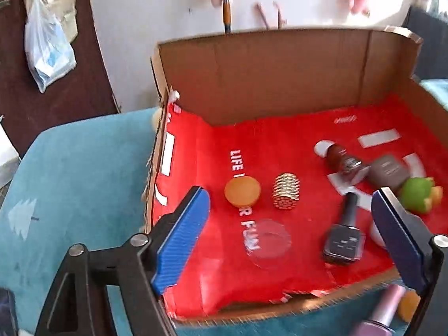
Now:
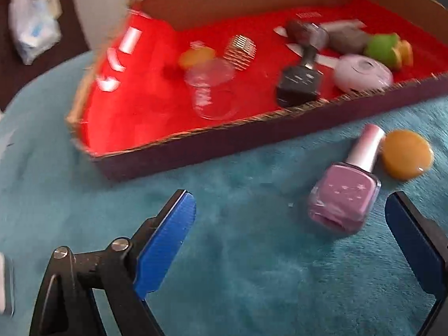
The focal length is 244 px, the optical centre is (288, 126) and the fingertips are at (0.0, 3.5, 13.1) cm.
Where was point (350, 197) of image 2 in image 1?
out of view
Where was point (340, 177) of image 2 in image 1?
[365, 332]
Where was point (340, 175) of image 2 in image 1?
[365, 330]
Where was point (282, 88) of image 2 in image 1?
[330, 254]
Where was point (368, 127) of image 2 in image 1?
[392, 286]
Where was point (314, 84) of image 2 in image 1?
[357, 248]
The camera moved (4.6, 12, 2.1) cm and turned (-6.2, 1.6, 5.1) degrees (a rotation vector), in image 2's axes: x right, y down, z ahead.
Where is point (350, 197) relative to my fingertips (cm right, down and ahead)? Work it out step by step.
Same point in image 1: out of view, so can't triangulate
Estimated depth ~ 13.1 cm
Right of the camera ~ 3.5 cm
Down from the camera ~ 4.0 cm
Offset = (right, down, depth) - fingertips = (3.5, 4.0, 13.1) - (0.0, 3.5, 13.1) = (3.5, 0.5, 0.0) cm
Would closing now pinch that exact spot? maybe
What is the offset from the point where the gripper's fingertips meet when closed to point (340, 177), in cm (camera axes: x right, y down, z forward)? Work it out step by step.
Same point in image 1: (365, 332)
Lens distortion: too large to triangulate
Estimated depth ~ 14.0 cm
Right of the camera = (x - centre x) * depth / focal length = (340 - 288) * 14.0 / 244 = 3.0 cm
Down from the camera = (y - centre y) * depth / focal length = (177 - 126) * 14.0 / 244 = 2.9 cm
Offset = (right, down, depth) - fingertips = (3.0, 2.9, 14.0) - (0.0, 3.5, 13.1) = (3.0, -0.6, 0.9) cm
Would closing now pinch that exact spot? maybe
